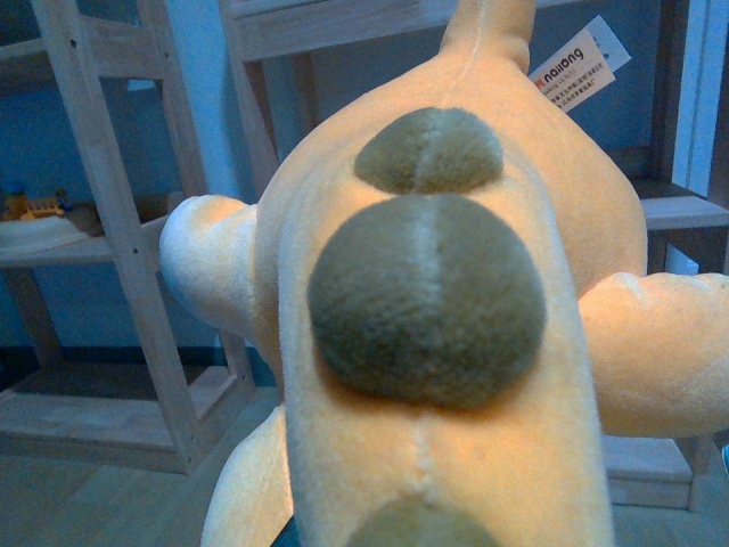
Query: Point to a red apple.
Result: red apple not visible
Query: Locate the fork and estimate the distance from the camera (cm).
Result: no fork in this image
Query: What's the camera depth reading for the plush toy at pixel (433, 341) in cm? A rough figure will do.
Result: 6
